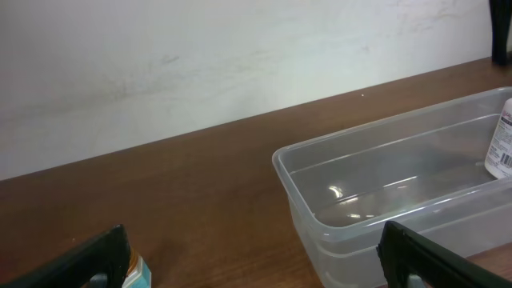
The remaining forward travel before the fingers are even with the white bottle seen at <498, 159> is 8.2 inches.
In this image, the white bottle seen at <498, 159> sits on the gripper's right.
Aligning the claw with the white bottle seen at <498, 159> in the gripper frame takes 11.9 inches right and 3.4 inches down.
